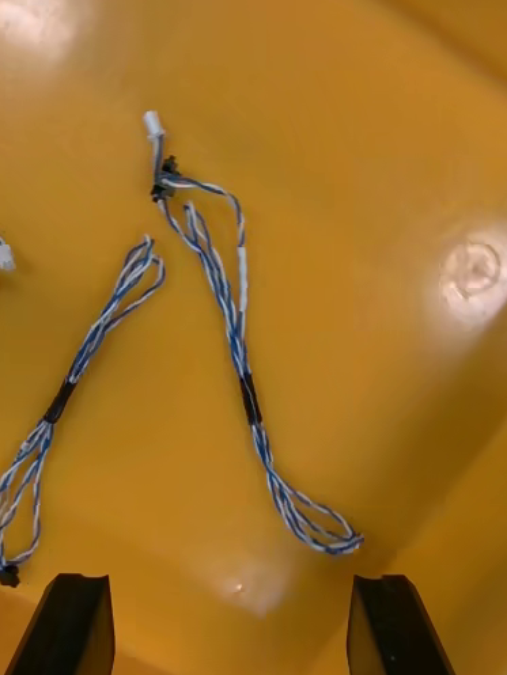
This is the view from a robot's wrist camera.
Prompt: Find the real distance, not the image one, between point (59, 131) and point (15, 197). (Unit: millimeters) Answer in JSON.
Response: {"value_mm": 27}

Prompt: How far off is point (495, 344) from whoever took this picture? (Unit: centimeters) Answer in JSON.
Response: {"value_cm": 19.7}

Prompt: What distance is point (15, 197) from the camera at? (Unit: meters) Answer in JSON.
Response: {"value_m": 0.179}

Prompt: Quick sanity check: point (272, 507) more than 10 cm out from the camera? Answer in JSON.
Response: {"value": true}

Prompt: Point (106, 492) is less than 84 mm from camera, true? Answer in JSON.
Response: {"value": false}

